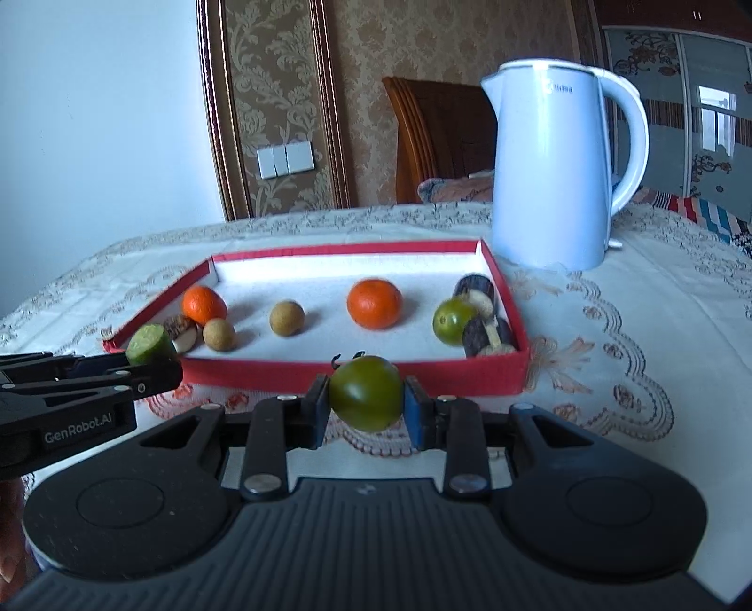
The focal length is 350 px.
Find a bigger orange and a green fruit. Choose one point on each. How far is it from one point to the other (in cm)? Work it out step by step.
Bigger orange: pixel (374, 302), depth ≈ 26.3 cm
Green fruit: pixel (366, 395), depth ≈ 12.5 cm
Gap in the image plane ≈ 3.3 cm
Depth gap = 26.3 − 12.5 = 13.8 cm
Total distance = √(gap in the image plane² + depth gap²) = √(3.3² + 13.8²) = 14.2 cm
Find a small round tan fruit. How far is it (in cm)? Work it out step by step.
Pixel: (288, 317)
Edge pixels: (287, 300), (287, 336)
Size in pixels = 336 − 300 = 36 px
Actual size ≈ 2.9 cm
Distance = focal length × actual size / size in pixels = 350 × 2.9 / 36 = 28.2 cm
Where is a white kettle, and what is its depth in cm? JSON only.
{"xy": [557, 200], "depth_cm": 32.0}
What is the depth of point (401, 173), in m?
1.226
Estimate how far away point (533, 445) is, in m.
0.065
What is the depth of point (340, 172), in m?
1.107
